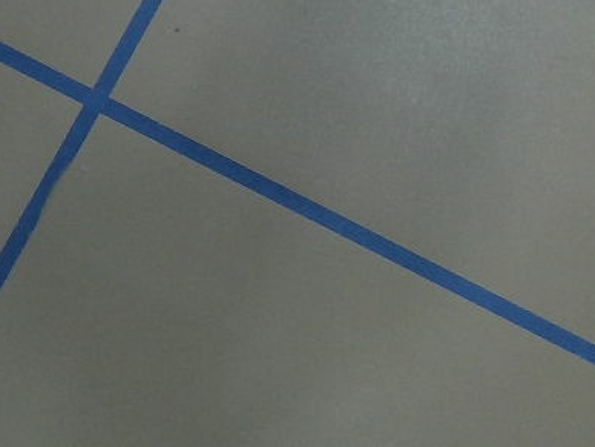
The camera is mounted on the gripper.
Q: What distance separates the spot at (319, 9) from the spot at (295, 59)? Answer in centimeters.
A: 3.2 centimeters
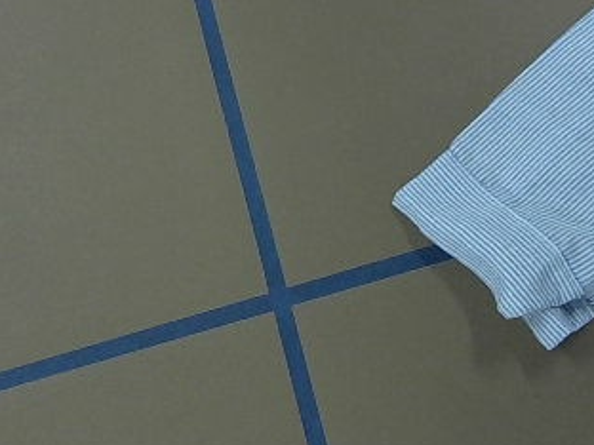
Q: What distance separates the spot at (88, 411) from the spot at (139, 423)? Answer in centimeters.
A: 3.0 centimeters
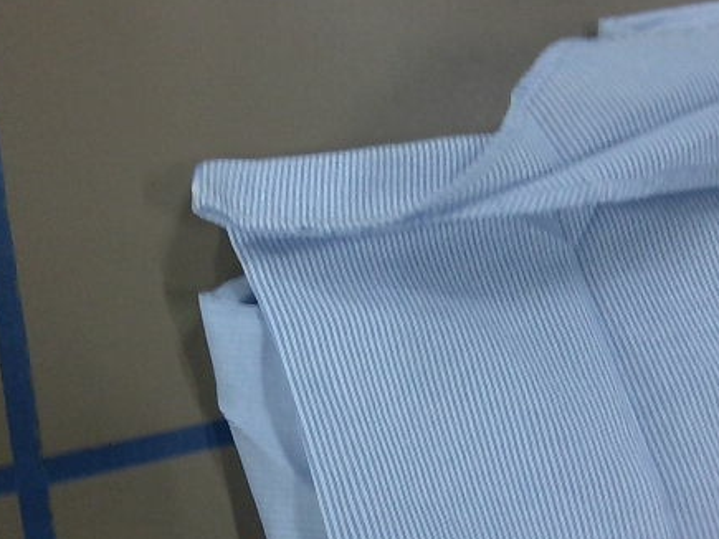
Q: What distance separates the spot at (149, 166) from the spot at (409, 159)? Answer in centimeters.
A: 9.7 centimeters
